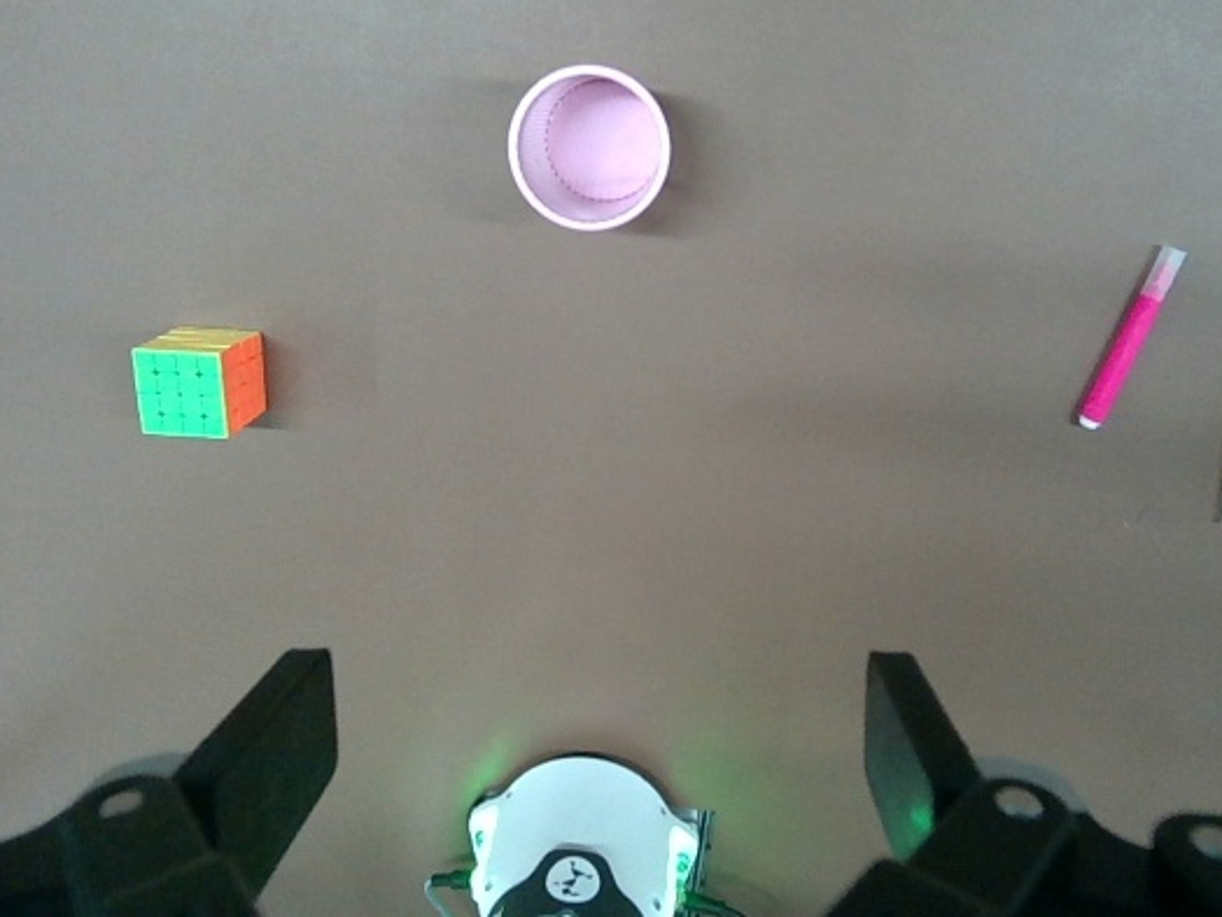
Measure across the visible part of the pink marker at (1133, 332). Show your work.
Real size ≈ 13.3 cm
Edge pixels: (1086, 428), (1176, 249)
Size in the image = √((1176 - 1086)² + (428 - 249)²) = 200 px
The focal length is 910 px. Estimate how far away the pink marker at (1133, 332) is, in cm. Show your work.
Distance = focal length × real size / size in the image = 910 × 13.3 / 200 = 60.5 cm
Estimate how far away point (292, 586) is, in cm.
69.5
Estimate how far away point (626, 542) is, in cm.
67.3
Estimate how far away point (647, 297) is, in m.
0.623
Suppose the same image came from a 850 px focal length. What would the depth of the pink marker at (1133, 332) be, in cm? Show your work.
Distance = focal length × real size / size in the image = 850 × 13.3 / 200 = 56.5 cm
